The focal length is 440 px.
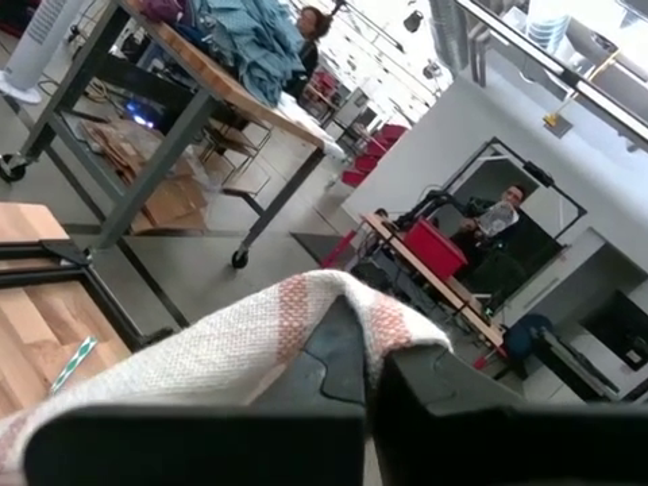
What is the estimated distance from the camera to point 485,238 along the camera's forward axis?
3.529 meters

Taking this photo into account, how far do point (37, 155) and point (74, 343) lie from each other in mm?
1682

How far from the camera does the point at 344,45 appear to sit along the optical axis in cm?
520.4

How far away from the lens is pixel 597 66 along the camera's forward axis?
11.793 ft

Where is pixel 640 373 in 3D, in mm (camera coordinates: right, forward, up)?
(2265, 3159, -933)

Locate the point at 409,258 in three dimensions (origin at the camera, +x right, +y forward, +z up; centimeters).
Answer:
(58.9, 303.4, -10.6)

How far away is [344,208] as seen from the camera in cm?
543.4

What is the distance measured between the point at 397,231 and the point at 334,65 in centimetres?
287.4

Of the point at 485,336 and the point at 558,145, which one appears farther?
the point at 558,145

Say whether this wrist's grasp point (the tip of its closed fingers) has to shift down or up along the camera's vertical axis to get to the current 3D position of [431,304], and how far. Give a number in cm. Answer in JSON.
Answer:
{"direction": "down", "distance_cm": 46.0}

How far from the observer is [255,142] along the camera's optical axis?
2882 millimetres

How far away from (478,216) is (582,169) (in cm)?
172.1

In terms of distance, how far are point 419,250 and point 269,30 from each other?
1.918 metres

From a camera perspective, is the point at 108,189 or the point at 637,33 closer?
the point at 108,189

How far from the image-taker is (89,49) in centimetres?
168.2

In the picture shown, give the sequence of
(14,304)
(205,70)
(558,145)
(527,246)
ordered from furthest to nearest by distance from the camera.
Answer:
(558,145)
(527,246)
(205,70)
(14,304)

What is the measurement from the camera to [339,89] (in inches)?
207.83

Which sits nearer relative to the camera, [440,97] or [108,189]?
[108,189]

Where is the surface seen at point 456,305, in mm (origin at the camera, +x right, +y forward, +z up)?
(906, 3006, -429)

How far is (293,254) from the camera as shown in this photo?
12.537 feet

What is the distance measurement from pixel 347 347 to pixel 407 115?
558.6 cm

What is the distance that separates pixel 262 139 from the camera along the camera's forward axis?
2.947 metres

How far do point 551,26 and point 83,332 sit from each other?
12.892ft

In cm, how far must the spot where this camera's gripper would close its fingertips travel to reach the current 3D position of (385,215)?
342.7

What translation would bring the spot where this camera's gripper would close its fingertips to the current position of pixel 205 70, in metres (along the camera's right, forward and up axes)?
(-0.418, 1.377, 0.615)

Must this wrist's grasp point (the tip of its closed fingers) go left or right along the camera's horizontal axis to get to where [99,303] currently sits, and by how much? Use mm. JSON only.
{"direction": "left", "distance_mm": 381}

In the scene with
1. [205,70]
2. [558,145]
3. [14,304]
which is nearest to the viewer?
[14,304]
